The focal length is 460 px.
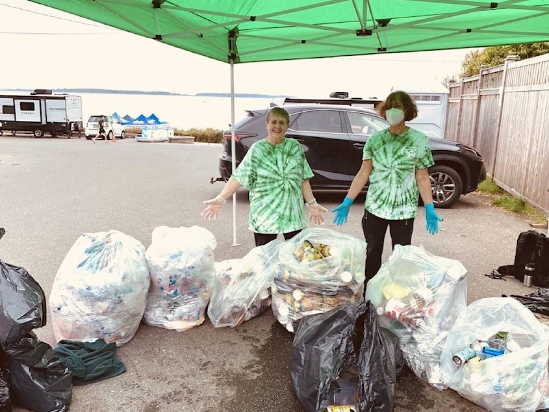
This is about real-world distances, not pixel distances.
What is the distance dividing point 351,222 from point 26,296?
5209 millimetres

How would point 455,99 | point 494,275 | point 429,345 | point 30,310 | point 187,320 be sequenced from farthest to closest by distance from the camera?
point 455,99
point 494,275
point 187,320
point 429,345
point 30,310

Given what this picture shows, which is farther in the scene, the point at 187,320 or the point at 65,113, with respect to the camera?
the point at 65,113

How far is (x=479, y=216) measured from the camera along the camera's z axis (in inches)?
296

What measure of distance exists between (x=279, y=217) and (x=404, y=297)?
3.82 ft

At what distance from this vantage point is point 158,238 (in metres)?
3.56

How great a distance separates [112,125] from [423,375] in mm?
24913

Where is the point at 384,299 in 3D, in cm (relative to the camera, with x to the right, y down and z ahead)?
(73, 62, 308)

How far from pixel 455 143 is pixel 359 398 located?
21.3 feet

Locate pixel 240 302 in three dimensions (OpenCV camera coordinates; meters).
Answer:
(-0.26, 0.74, 3.55)

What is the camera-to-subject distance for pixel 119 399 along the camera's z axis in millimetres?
2670

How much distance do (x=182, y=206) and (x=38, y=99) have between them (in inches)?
831

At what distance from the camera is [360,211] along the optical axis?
25.3ft

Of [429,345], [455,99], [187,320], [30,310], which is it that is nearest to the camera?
[30,310]

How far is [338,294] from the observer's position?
3203 mm

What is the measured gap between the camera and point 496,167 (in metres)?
9.75

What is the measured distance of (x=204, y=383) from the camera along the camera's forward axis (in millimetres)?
2871

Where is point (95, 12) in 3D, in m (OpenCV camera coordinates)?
(-1.37, -1.48, 3.50)

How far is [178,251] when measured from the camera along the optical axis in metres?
3.42

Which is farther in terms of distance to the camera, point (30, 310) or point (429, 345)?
point (429, 345)

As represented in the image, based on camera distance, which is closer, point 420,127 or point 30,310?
point 30,310

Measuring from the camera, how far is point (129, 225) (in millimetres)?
6606

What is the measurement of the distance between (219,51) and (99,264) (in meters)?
2.90
